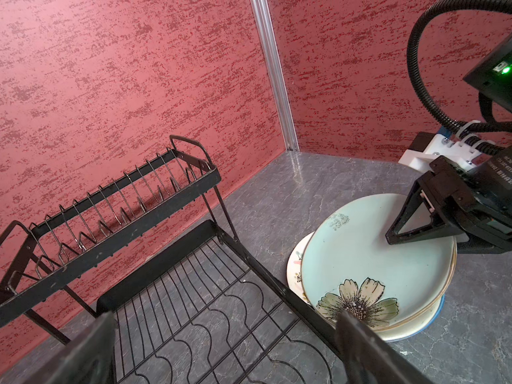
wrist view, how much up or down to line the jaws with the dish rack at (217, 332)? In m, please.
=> 0.248 metres down
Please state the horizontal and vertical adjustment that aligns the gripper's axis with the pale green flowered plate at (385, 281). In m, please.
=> 0.196 metres right, then 0.119 metres down
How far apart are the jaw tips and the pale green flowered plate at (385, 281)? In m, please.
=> ~0.266 metres
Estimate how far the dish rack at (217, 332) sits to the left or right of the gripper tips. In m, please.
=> 0.009 metres left
